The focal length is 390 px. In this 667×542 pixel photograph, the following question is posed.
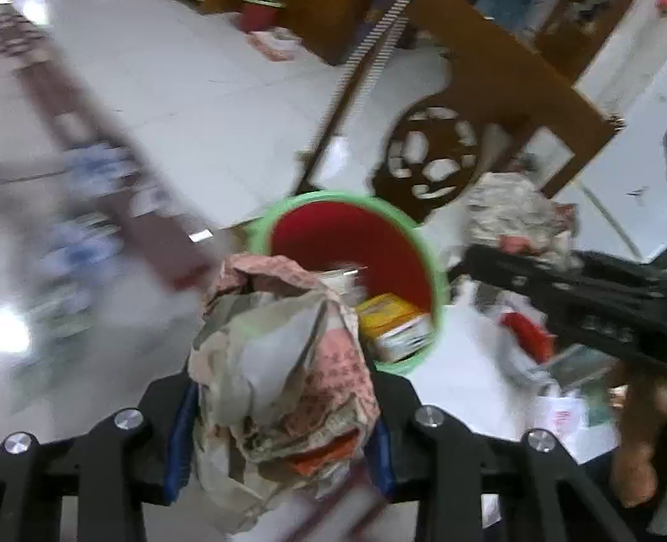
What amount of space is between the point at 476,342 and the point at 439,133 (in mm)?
1030

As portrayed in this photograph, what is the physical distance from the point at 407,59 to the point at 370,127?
1.345 m

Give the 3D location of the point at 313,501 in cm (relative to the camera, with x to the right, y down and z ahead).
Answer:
(-0.8, 14.9, 21.7)

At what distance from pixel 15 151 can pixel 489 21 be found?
0.626m

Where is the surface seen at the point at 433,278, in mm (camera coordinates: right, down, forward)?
(129, 10, 487)

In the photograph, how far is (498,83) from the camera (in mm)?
500

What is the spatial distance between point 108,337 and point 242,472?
183 mm

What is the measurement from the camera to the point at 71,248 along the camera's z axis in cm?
23.4

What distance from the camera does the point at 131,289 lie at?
0.241 metres

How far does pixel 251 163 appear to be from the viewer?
1429 mm

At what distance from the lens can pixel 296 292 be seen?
0.100 m

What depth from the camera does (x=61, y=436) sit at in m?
0.173

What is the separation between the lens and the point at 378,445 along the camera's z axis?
3.16 inches

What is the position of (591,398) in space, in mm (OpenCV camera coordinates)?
(1112, 547, 1305)

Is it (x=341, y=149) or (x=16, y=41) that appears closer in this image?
(x=16, y=41)

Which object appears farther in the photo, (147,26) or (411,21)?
(147,26)

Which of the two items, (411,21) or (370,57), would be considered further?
(370,57)

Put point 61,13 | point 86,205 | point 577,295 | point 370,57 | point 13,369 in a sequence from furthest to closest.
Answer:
point 61,13 → point 370,57 → point 86,205 → point 13,369 → point 577,295

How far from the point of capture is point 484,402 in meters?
1.274

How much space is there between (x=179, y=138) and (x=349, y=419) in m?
1.492

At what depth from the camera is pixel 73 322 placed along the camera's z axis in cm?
21.0

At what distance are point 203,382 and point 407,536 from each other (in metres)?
0.232

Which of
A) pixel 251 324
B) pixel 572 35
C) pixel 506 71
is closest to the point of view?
pixel 251 324
